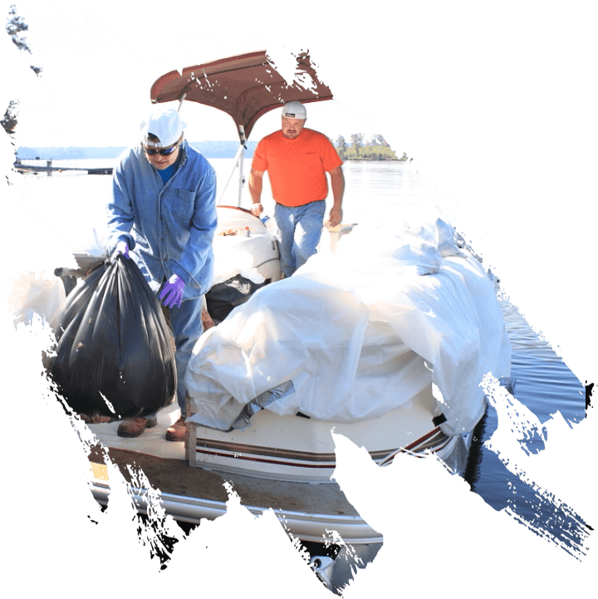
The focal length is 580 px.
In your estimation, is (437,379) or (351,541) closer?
(351,541)

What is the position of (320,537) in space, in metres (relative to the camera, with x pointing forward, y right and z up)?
(2.31, 0.08, -0.95)

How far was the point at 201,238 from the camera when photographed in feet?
10.7

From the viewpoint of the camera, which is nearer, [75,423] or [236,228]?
[75,423]

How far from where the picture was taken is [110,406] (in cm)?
250

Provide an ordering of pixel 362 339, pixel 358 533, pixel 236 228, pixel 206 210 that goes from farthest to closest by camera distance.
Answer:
1. pixel 236 228
2. pixel 206 210
3. pixel 362 339
4. pixel 358 533

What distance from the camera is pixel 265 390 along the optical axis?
2.72 metres

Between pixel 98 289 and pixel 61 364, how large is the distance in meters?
0.36

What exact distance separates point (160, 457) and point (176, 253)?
111 centimetres

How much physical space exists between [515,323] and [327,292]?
4868 millimetres

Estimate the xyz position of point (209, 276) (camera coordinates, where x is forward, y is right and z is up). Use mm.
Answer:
(3414, -524, 136)

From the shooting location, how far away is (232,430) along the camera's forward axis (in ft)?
9.34

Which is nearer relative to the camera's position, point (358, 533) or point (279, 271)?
point (358, 533)

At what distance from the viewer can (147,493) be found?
8.28 feet

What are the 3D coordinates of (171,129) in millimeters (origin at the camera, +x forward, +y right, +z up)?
(2994, -656, 876)

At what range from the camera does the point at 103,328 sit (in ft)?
8.23

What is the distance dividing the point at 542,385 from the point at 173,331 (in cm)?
378

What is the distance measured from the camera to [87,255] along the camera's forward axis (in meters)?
3.85

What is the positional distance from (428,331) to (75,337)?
1.61 metres

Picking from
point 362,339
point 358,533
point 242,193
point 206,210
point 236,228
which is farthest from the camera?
point 242,193

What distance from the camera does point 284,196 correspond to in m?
5.10

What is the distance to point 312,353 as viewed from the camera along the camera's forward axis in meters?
2.76

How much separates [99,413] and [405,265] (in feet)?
6.21
